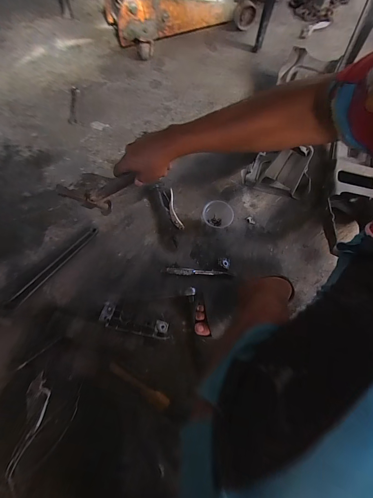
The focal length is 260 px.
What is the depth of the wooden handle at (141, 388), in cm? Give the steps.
Edge pixels: (109, 366), (168, 406)
Actual size parallel to the image plane ≈ 16.2 cm
Apparent size = sqrt((168 - 109)^2 + (406 - 366)^2) = 71 px
Distance = focal length * actual size / apparent size = 260 * 16.2 / 71 = 59.3 cm
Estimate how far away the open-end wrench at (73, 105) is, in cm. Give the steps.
Edge pixels: (75, 86), (72, 124)
Actual size parallel to the image plane ≈ 13.7 cm
Apparent size = sqrt((75 - 72)^2 + (124 - 86)^2) = 38 px
Distance = focal length * actual size / apparent size = 260 * 13.7 / 38 = 93.7 cm
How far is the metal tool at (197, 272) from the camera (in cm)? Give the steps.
Edge pixels: (165, 270), (229, 274)
Actual size parallel to the image plane ≈ 16.6 cm
Apparent size = sqrt((229 - 165)^2 + (274 - 270)^2) = 64 px
Distance = focal length * actual size / apparent size = 260 * 16.6 / 64 = 67.4 cm
